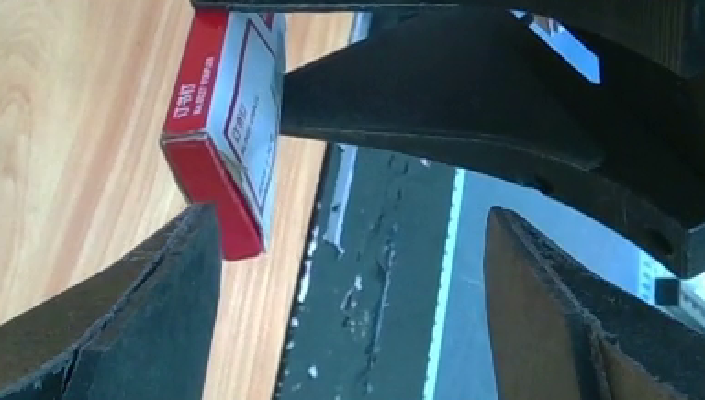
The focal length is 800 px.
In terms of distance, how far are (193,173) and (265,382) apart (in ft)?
0.783

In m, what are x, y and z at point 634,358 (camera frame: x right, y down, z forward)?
(0.028, 0.016, 0.080)

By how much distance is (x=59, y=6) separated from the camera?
30.1 cm

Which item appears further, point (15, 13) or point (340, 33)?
point (340, 33)

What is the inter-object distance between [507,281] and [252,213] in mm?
65

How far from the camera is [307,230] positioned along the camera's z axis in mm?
409

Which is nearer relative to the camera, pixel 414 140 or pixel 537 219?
pixel 414 140

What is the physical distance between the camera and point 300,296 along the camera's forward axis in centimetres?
40.2

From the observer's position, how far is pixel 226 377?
0.364 meters

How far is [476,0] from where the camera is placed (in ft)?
0.511

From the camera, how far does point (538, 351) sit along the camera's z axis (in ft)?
0.348

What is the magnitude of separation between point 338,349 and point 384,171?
0.103 m

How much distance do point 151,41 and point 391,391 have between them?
0.234 metres

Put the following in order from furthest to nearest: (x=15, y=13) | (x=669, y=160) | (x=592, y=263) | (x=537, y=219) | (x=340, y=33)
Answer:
(x=592, y=263), (x=537, y=219), (x=340, y=33), (x=15, y=13), (x=669, y=160)

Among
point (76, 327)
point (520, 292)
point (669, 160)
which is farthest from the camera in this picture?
point (669, 160)

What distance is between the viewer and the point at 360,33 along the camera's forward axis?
442 millimetres

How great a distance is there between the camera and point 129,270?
107 mm

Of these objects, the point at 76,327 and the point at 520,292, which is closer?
the point at 76,327

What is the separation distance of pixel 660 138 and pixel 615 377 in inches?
4.48

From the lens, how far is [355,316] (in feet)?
1.417

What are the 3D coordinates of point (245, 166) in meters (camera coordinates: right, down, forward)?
(-0.023, -0.007, 0.168)

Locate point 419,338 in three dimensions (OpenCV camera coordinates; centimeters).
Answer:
(3.9, 8.0, 47.3)

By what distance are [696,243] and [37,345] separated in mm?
134
